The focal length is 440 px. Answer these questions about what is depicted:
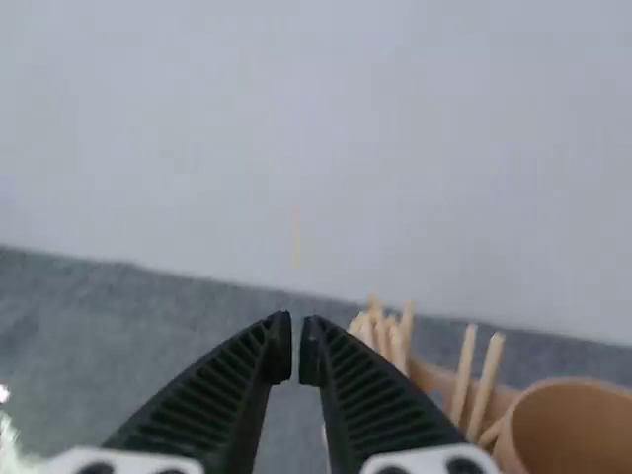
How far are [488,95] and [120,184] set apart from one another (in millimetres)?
371

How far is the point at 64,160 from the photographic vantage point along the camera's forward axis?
1.526 feet

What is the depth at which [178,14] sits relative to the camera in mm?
372

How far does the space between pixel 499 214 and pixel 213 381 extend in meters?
0.385

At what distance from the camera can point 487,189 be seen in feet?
1.360

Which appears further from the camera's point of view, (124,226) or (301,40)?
(124,226)

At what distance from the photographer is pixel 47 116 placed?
438 millimetres

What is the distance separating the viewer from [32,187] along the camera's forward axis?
490 millimetres

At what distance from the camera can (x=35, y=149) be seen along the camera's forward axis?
1.516 ft

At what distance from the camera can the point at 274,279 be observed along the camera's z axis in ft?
1.677

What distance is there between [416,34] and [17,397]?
454 millimetres

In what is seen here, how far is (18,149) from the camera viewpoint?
1.525 ft

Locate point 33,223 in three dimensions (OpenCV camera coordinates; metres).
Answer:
(-0.341, -0.016, 0.521)

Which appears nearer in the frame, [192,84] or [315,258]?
[192,84]

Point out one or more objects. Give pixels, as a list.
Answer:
- upright chopsticks (485, 380)

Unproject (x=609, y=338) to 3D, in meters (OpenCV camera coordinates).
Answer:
(0.307, 0.109, 0.483)

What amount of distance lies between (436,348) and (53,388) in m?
0.364
